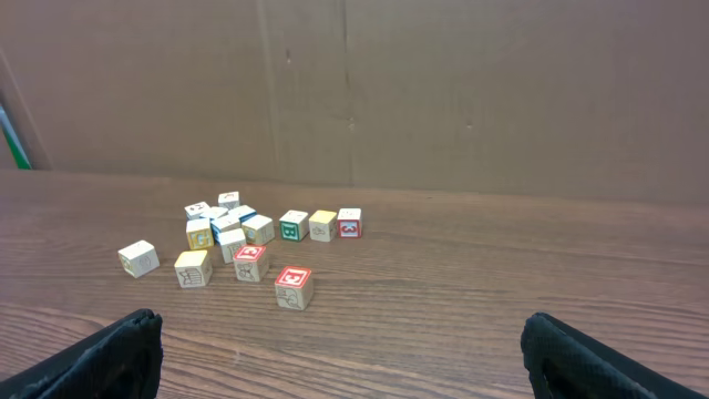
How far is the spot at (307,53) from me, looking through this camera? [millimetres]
About 575 mm.
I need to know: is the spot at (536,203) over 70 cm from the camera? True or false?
false
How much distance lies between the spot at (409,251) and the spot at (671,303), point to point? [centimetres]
Best guess: 26.8 cm.
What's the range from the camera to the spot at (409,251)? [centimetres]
I'd estimate 45.9 cm.
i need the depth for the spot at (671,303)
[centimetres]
Somewhere near 35.3 cm.
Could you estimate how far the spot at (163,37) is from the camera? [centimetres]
63.0 cm or so.
